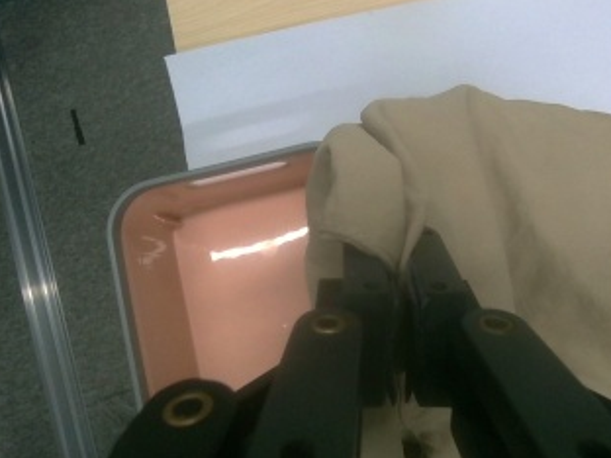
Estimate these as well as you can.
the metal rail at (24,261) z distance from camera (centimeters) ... 115.9
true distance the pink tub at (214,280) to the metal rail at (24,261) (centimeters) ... 99.2
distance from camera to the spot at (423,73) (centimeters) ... 38.7
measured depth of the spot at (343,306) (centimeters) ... 8.1
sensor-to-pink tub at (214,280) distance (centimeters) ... 39.8
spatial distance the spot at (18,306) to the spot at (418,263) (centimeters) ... 132.0
